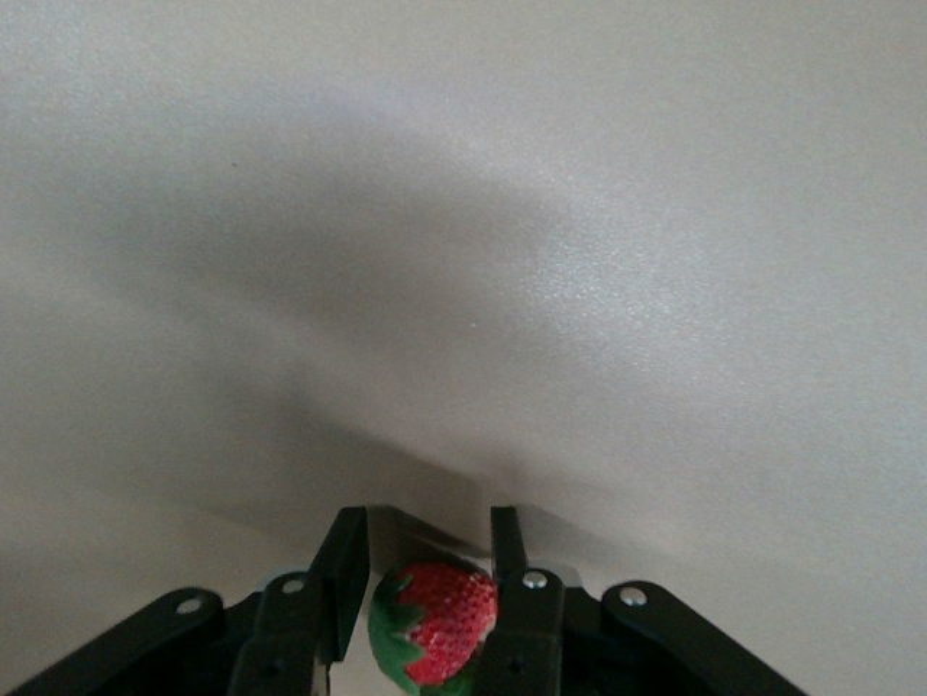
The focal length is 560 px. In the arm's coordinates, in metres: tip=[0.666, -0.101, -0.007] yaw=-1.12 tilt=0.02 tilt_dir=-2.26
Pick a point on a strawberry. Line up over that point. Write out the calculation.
Strawberry: pixel (435, 624)
Spot straight below the gripper: (430, 554)
Error right in the image ≈ 0.002 m
Error up in the image ≈ -0.005 m
Image right, in the arm's axes = (cos(yaw), sin(yaw)) = (cos(-1.12), sin(-1.12)) = (0.436, -0.900)
Image up, in the arm's axes = (-sin(yaw), cos(yaw)) = (0.900, 0.436)
Move = error right × image right + error up × image up = 0.002 × (0.436, -0.900) + (-0.005) × (0.900, 0.436) = (-0.004, -0.004) m
New position = tip + move = (0.666, -0.101) + (-0.004, -0.004) = (0.662, -0.105) m
Distance to move = √((-0.004)² + (-0.004)²) = 0.006 m
Lined up before the move (within 0.02 m)? 0.006 < 0.02, so yes
